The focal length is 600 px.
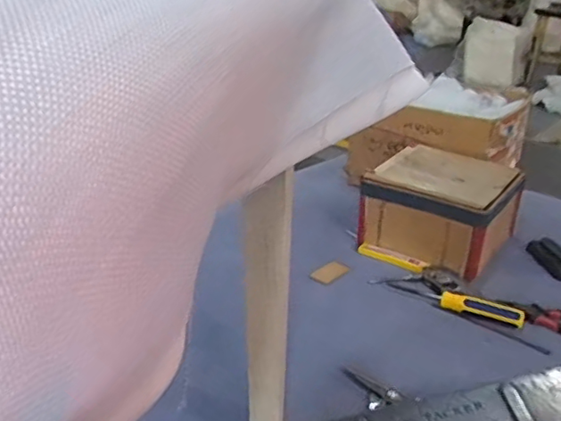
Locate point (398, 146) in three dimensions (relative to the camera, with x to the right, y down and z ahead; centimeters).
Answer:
(23.2, -12.6, 118.2)

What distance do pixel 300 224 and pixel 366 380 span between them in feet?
1.148

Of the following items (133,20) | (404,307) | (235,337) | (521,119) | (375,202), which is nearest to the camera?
(133,20)

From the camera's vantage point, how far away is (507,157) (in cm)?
116.2

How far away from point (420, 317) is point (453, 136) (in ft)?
1.284

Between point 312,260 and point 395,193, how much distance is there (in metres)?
0.171

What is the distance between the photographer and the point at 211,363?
0.782 meters

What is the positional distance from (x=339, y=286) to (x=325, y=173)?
0.383 metres

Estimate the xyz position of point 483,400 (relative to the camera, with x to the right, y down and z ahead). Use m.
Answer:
(0.053, 0.050, 0.158)

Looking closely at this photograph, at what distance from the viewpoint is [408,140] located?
1.162m

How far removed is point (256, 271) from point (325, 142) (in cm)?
15.4

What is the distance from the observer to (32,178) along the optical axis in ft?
1.584

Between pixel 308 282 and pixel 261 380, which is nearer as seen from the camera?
pixel 261 380

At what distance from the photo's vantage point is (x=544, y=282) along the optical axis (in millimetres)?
969

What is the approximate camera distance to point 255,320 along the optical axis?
0.573m

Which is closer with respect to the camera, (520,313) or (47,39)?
(47,39)

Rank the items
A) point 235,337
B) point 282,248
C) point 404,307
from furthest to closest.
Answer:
1. point 404,307
2. point 235,337
3. point 282,248

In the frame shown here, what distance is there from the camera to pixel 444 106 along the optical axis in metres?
1.224

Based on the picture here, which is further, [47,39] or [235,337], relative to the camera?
[235,337]

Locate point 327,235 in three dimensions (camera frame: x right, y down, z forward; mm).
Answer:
(82, 42, 1037)

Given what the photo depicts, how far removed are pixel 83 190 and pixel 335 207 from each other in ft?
2.534

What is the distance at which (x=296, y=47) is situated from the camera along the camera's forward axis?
16.31 inches

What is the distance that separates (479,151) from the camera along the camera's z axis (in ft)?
3.579
